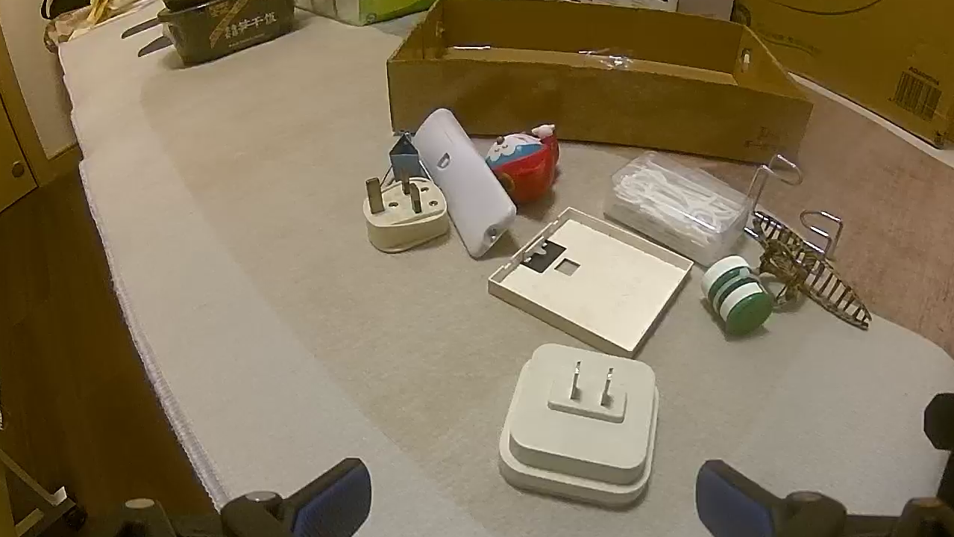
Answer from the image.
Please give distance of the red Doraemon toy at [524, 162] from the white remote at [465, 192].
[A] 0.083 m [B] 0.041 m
B

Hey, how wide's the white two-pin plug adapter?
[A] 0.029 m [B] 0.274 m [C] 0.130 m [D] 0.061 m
D

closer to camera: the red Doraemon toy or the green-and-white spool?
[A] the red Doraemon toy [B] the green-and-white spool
B

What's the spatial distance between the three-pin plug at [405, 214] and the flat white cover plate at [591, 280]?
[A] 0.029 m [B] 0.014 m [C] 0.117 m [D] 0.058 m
C

